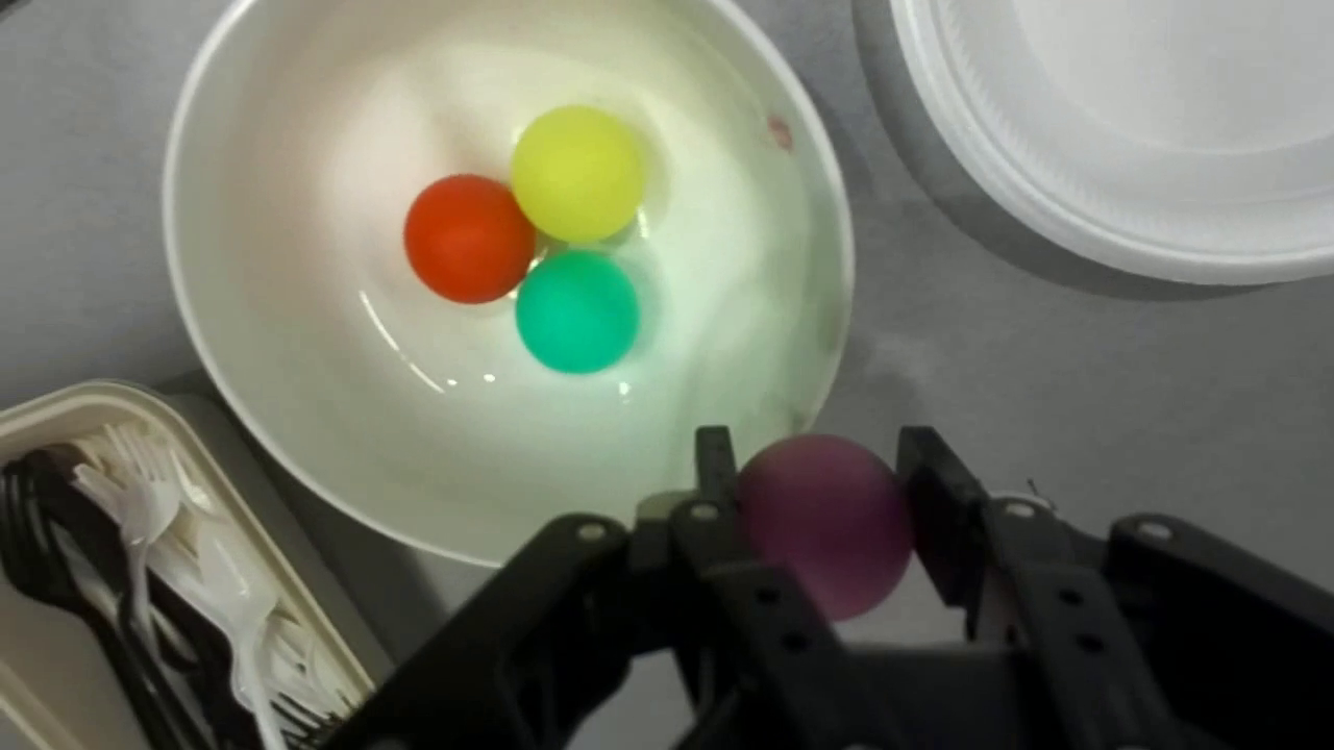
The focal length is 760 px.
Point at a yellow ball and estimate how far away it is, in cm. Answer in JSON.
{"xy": [576, 173], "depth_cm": 22.3}
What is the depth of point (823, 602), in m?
0.15
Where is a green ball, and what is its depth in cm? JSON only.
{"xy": [576, 310], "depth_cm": 23.6}
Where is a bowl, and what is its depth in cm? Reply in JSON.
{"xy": [354, 97], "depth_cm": 22.0}
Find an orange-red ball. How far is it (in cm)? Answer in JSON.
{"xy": [470, 235], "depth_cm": 23.2}
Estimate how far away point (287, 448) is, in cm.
22.5
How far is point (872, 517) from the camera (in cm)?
15.3
